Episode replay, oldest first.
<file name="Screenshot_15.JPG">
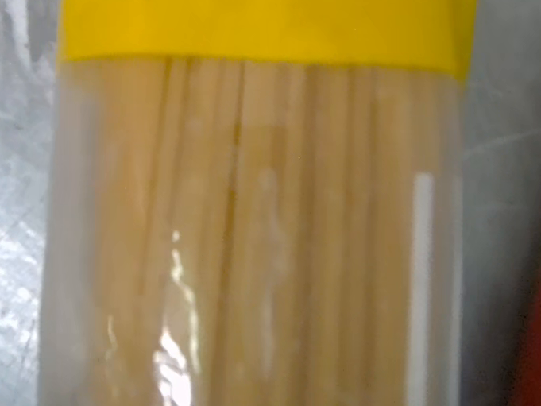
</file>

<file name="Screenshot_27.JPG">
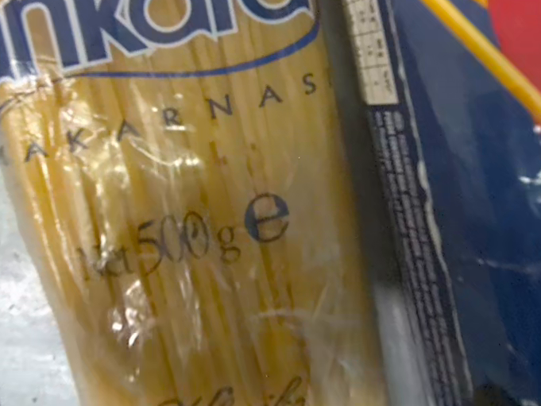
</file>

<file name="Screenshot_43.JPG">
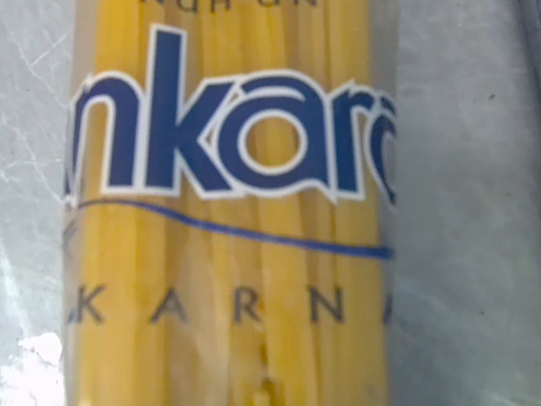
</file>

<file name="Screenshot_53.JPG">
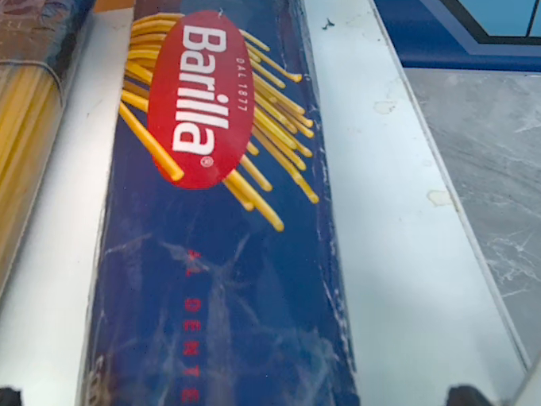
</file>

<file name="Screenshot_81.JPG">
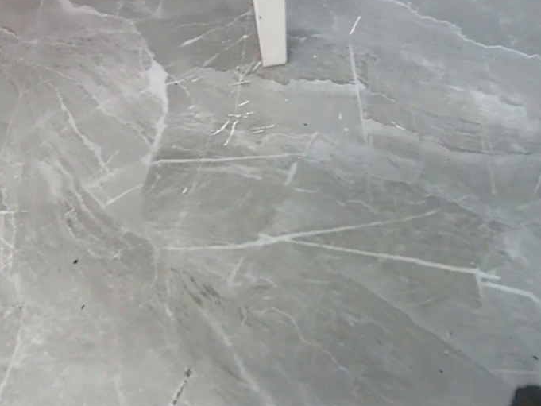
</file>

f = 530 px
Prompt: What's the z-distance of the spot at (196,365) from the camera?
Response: 9.0 inches

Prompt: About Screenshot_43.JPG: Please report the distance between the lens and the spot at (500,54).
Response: 5.4 inches

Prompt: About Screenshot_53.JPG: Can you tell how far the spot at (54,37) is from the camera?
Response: 8.5 inches

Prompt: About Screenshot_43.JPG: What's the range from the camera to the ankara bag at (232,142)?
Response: 2.7 inches

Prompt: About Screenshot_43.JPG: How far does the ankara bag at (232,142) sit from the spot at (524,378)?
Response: 4.1 inches

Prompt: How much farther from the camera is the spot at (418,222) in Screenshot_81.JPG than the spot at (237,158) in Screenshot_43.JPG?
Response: 6.9 inches

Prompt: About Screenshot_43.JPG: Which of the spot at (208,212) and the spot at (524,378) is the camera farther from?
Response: the spot at (524,378)

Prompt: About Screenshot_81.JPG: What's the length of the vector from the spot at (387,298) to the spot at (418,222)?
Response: 1.4 inches

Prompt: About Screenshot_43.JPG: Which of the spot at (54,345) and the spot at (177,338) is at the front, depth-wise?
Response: the spot at (177,338)

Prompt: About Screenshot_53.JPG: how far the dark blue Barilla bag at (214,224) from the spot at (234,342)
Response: 1.1 inches

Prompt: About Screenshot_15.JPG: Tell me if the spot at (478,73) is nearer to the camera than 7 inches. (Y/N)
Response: Y

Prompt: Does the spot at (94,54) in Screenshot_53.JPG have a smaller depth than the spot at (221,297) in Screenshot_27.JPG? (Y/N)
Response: N

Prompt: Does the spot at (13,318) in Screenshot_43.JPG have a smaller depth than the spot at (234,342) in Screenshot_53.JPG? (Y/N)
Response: N

